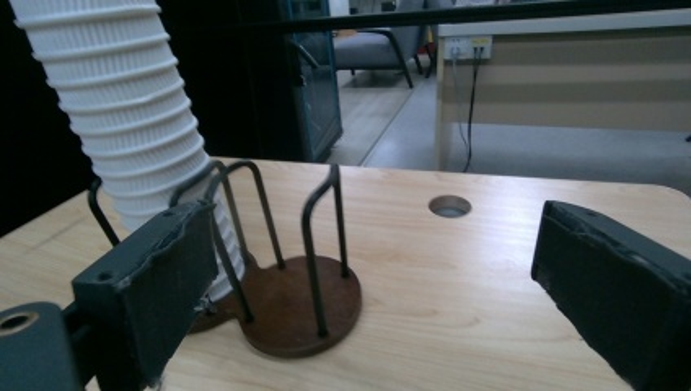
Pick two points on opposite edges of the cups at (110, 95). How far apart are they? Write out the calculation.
True span ≈ 7.5 cm
Edges: (70, 116), (177, 62)
Apparent span = √((177 - 70)² + (116 - 62)²) = 120 px
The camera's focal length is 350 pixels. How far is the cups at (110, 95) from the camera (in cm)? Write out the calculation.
Distance from the camera = focal length · true span / apparent span = 350 · 7.5 / 120 = 21.9 cm
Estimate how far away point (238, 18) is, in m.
1.25
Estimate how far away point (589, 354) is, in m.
0.25
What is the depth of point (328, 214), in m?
0.43
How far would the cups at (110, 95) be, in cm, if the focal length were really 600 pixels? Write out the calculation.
Distance from the camera = focal length · true span / apparent span = 600 · 7.5 / 120 = 37.5 cm
